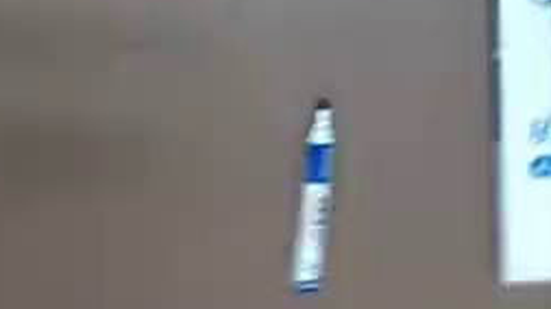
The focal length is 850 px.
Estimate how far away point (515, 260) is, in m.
0.59
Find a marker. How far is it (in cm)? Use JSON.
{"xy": [316, 177], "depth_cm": 58.5}
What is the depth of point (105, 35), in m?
0.57
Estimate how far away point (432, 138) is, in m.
0.59
